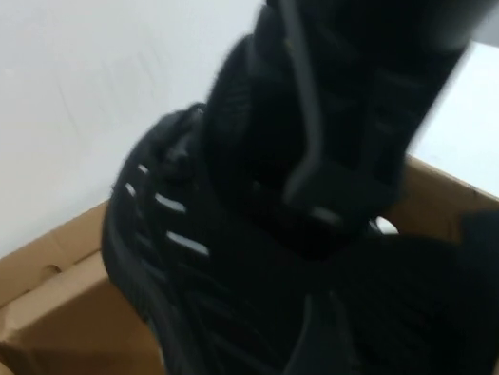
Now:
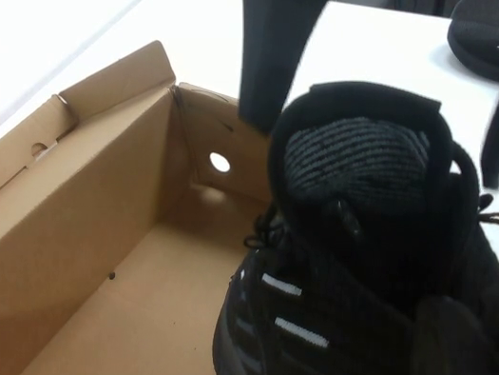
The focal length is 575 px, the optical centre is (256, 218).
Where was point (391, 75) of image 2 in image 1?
out of view
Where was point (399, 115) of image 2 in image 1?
moved
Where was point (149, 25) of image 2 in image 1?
hidden
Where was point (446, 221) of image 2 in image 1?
moved
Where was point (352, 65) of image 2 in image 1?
out of view
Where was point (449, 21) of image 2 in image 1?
out of view
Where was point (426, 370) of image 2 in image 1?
on the gripper
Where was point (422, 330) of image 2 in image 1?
on the gripper
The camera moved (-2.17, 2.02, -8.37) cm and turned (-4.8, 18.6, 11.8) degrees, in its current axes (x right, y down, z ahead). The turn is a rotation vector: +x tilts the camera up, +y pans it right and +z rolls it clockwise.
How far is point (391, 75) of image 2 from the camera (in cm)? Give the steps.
Same point in image 1: out of view, so can't triangulate
Depth: about 73.9 cm
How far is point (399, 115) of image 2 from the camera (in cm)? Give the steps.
Same point in image 1: it moved, so can't triangulate
Depth: about 14.1 cm
